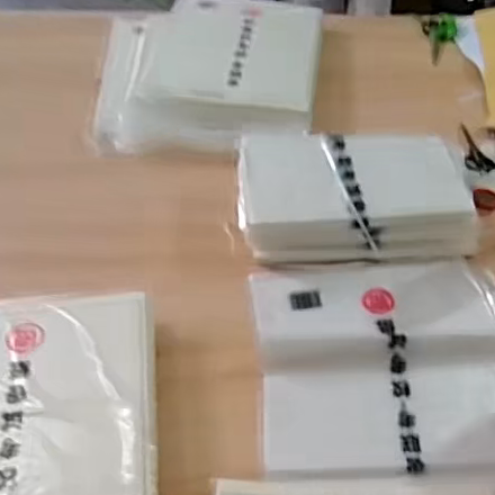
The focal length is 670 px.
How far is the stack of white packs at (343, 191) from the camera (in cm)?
90.8
